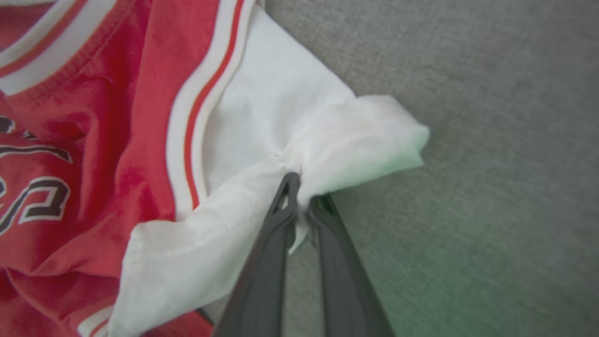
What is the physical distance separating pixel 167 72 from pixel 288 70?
57mm

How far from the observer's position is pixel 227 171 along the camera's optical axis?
103mm

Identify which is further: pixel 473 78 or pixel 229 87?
pixel 229 87

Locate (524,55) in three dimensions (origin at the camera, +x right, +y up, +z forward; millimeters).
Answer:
(77, 38, 74)

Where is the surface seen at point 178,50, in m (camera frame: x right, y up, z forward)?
(-0.053, 0.051, 0.099)

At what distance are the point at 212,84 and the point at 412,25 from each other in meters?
0.082

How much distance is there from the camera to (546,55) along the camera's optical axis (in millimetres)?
72

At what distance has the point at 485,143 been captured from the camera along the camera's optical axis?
78 mm

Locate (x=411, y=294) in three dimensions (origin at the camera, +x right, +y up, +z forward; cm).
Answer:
(4.4, -5.0, 8.8)

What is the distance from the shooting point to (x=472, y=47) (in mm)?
78

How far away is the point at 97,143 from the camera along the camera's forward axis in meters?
0.108

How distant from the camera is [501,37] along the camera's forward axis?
75 mm

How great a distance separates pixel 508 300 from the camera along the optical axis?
7.9 cm

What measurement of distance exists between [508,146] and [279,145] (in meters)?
0.084

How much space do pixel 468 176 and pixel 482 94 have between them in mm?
29

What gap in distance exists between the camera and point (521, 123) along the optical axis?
0.075 meters

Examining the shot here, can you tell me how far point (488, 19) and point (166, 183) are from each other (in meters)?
0.143

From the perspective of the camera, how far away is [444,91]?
8.1 cm

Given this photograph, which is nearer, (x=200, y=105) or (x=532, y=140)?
(x=532, y=140)

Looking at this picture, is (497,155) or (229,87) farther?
(229,87)

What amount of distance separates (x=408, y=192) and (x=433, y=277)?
0.034 metres
